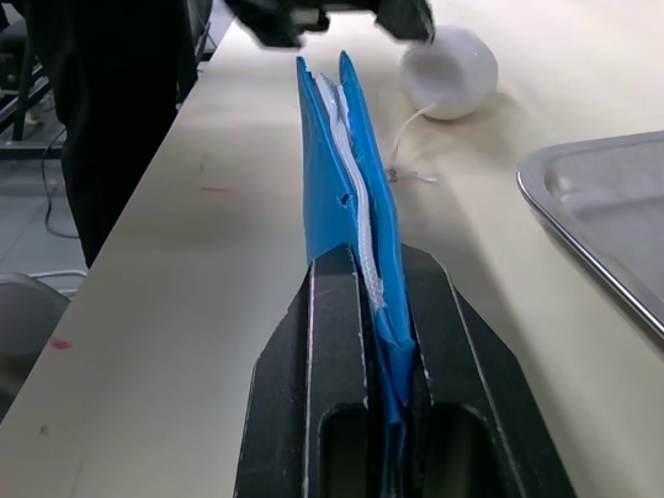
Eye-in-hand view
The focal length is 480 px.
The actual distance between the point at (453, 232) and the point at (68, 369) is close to 17 cm.
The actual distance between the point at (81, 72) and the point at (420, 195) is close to 75 cm.
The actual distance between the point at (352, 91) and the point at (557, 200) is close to 15 cm.
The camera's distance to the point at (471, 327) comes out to 7 cm.
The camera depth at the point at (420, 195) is 26 cm.
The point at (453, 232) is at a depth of 23 cm.
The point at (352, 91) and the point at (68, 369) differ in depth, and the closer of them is the point at (352, 91).
